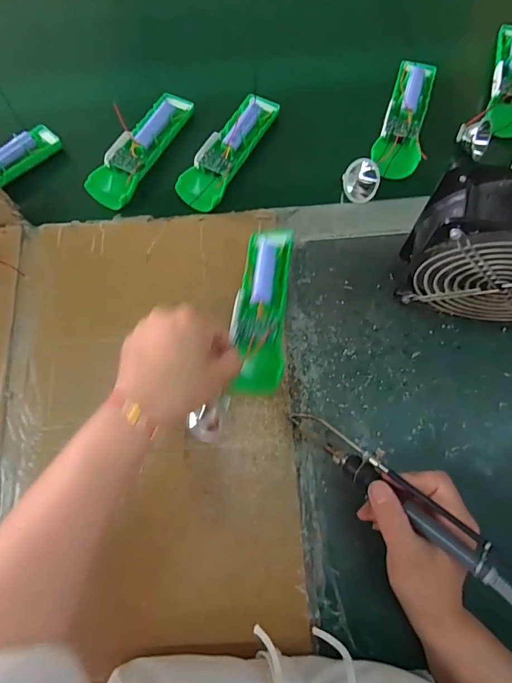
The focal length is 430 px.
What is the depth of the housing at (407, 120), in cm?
47.4
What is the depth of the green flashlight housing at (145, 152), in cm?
48.0
